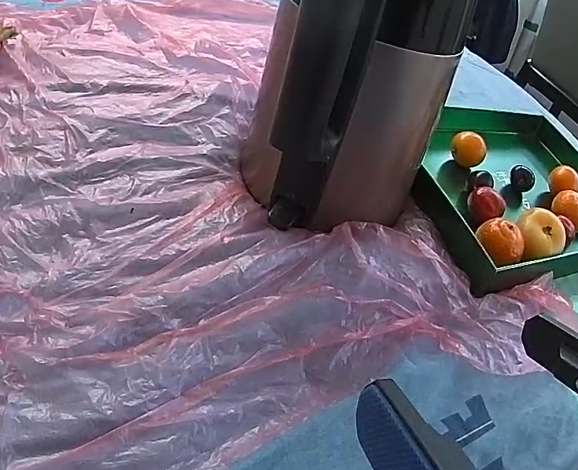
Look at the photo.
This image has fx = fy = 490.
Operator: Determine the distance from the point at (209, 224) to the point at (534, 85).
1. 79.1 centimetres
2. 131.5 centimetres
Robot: 2
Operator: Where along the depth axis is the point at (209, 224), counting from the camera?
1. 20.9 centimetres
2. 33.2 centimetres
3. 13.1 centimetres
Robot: 2
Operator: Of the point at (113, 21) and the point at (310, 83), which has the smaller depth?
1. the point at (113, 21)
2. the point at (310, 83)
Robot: 2
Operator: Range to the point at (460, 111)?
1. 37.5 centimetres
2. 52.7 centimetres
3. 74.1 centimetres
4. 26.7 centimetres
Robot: 2
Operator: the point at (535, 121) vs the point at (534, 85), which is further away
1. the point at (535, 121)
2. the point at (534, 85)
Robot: 2
